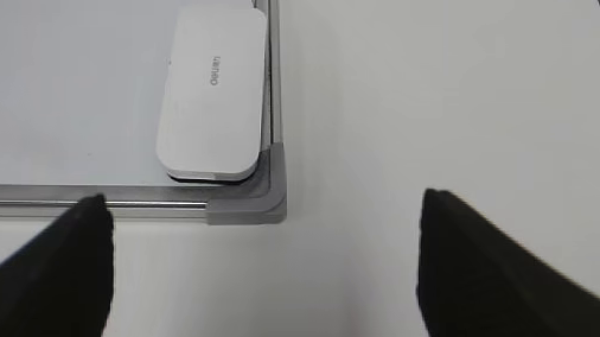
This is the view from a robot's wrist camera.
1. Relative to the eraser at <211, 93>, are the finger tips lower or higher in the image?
lower
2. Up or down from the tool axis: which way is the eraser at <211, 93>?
down
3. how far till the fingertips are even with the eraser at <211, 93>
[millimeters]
245 millimetres
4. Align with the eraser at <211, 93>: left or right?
left
